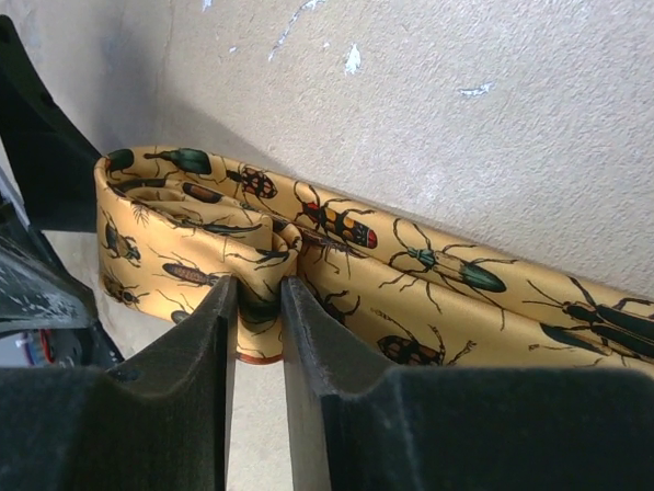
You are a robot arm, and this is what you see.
how far is the hand from the fabric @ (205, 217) at the finger tips
In mm, please. Roughly 28 mm
